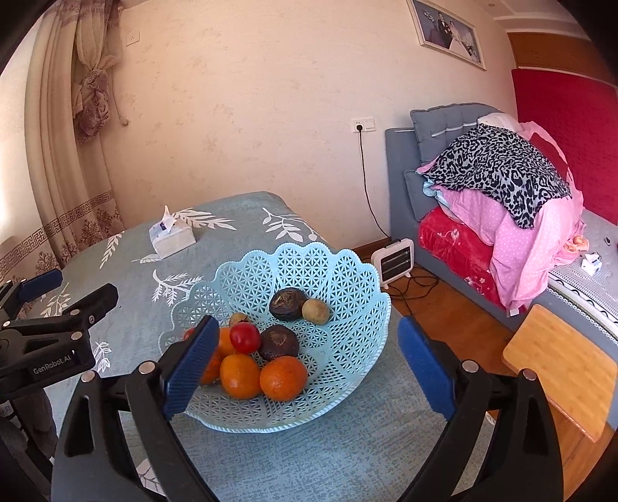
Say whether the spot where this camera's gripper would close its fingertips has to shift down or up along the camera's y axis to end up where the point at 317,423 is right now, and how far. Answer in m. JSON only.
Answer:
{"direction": "down", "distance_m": 0.090}

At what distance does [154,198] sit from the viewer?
1102mm

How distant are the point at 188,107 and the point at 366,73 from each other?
3.628 feet

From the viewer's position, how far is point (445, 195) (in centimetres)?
116.7

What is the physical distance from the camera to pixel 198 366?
8.5 cm

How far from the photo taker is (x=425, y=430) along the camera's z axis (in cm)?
11.7

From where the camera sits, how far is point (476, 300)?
1058 mm

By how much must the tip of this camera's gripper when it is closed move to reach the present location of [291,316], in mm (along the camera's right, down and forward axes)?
(-17, 30, 114)

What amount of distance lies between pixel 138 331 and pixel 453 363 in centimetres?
36.3

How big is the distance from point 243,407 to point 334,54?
1.639 m

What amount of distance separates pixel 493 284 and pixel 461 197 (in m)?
0.489

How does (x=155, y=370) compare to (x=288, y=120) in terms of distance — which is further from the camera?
(x=288, y=120)

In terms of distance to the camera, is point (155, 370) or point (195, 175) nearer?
point (155, 370)

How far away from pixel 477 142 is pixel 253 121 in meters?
1.340

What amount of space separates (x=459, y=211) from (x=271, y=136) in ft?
3.651

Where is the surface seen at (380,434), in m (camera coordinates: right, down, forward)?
(0.051, 0.126, 0.124)

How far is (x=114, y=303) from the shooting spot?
0.131 m

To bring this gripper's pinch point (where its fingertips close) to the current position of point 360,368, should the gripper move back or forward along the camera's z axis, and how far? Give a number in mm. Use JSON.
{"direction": "forward", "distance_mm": 24}

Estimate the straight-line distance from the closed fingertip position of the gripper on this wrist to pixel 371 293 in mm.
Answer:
98

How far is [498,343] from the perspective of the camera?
830mm

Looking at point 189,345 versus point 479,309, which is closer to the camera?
point 189,345

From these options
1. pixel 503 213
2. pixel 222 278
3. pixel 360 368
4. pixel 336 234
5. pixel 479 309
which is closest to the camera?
pixel 360 368

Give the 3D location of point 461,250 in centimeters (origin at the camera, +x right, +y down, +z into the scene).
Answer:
(82.6, -1.6, 107.1)

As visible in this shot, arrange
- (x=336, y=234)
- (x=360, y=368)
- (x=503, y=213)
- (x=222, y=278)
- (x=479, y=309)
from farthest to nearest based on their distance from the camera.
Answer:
(x=336, y=234)
(x=479, y=309)
(x=503, y=213)
(x=222, y=278)
(x=360, y=368)

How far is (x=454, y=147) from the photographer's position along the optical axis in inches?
46.39

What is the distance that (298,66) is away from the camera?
105.6 cm

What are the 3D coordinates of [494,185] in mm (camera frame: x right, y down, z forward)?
(869, -314, 812)
